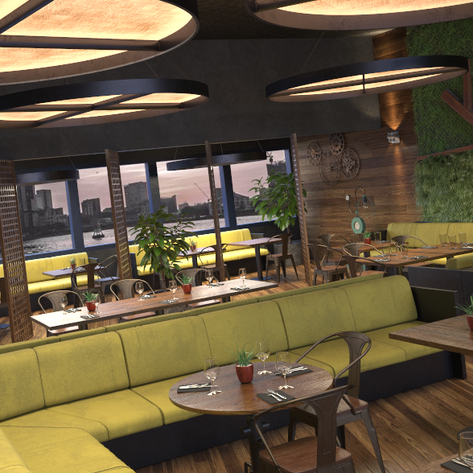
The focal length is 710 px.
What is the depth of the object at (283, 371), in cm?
422.6
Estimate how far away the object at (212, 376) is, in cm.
427.3
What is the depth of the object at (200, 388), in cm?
441.9
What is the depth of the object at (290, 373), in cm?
452.4
